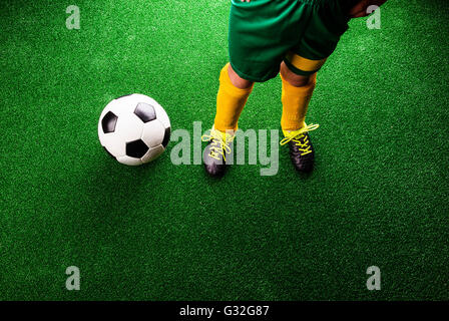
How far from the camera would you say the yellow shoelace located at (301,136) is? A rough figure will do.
1305mm
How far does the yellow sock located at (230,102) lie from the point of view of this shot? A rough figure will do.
1108mm
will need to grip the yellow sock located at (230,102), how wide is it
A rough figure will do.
80mm
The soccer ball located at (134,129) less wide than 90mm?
no
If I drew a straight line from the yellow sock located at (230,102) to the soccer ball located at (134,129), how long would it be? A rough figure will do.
295mm
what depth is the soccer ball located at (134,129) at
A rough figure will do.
1161mm
